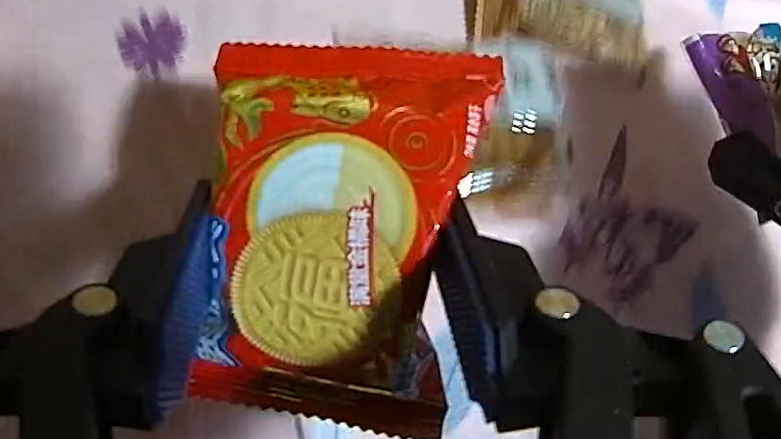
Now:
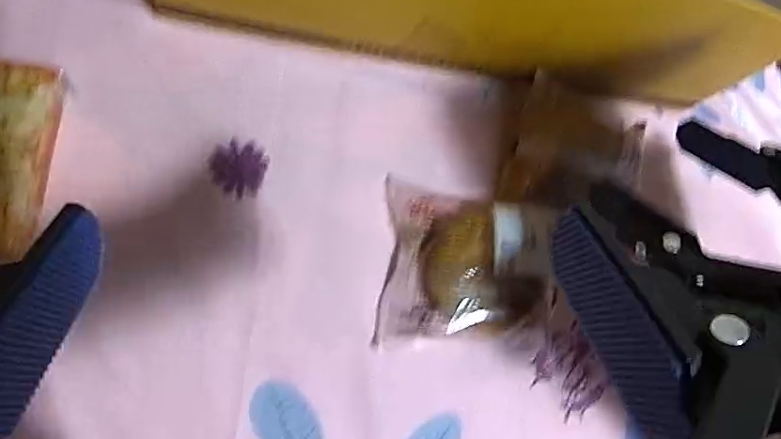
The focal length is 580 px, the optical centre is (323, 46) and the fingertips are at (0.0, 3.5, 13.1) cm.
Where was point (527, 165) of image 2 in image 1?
out of view
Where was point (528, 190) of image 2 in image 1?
[510, 22]
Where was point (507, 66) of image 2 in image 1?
out of view
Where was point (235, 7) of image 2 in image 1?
out of view
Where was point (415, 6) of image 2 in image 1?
out of view
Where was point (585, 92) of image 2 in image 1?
out of view
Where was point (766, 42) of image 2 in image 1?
out of view
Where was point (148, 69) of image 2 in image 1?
out of view
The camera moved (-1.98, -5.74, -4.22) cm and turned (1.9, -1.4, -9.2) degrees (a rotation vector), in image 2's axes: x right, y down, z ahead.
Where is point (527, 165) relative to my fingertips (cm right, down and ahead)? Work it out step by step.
In image 1: out of view, so can't triangulate
Estimated depth ≈ 26.2 cm
Right of the camera ≈ 9.8 cm
Down from the camera ≈ 5.7 cm
Offset = (right, down, depth) − fingertips = (9.8, 5.7, 26.2) − (0.0, 3.5, 13.1) = (9.8, 2.2, 13.1) cm
Is that point where the fingertips would close? no
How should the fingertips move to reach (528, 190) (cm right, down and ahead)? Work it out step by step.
In image 1: (510, 22)
Lens distortion: too large to triangulate
Estimated depth ≈ 25.8 cm
Right of the camera ≈ 9.8 cm
Down from the camera ≈ 6.8 cm
Offset = (right, down, depth) − fingertips = (9.8, 6.8, 25.8) − (0.0, 3.5, 13.1) = (9.8, 3.3, 12.7) cm
Is that point where the fingertips would close? no
